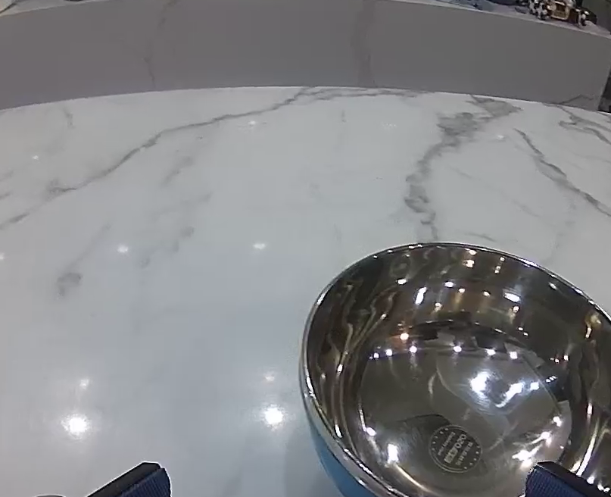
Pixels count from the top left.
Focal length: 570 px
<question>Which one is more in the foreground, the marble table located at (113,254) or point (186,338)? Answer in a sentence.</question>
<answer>In this photo, of the marble table located at (113,254) and point (186,338), the one closer to the camera is point (186,338).</answer>
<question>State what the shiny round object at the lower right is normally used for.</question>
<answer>Holding food</answer>
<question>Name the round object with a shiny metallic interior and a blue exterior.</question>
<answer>A metal bowl</answer>
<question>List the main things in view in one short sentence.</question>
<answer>A shiny metal bowl with a blue outside sits on a white marble surface with grey veins, with dark gripper tips at the bottom edge.</answer>
